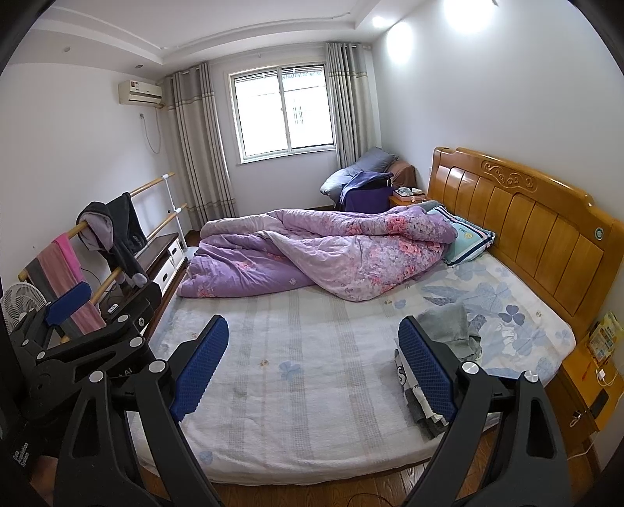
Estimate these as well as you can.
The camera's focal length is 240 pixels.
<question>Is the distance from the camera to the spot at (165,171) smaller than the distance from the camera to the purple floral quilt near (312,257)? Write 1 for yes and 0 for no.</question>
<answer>0</answer>
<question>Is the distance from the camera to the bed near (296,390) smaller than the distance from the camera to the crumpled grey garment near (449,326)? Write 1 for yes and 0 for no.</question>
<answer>0</answer>
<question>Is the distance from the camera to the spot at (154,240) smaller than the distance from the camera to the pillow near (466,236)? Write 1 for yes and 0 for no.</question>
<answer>0</answer>
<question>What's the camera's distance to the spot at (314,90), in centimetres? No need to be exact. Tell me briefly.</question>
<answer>The range from the camera to the spot at (314,90) is 275 centimetres.</answer>
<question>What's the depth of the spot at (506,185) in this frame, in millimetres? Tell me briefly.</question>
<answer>In this image, the depth of the spot at (506,185) is roughly 1010 millimetres.</answer>
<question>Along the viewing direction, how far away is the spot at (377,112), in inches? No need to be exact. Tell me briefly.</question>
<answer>The camera is separated from the spot at (377,112) by 113 inches.</answer>
